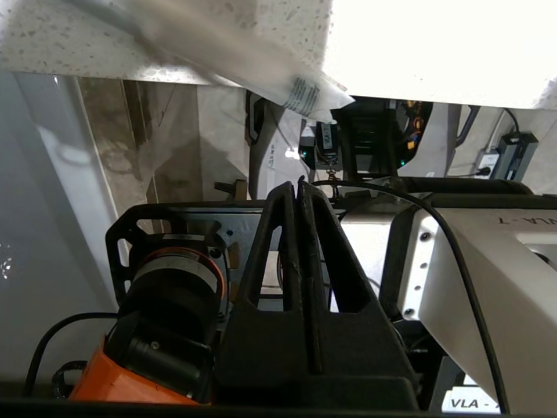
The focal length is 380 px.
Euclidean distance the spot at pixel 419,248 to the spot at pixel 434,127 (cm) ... 74.3
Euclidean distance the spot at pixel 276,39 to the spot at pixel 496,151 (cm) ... 133.1
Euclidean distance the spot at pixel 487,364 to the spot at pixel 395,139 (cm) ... 83.5
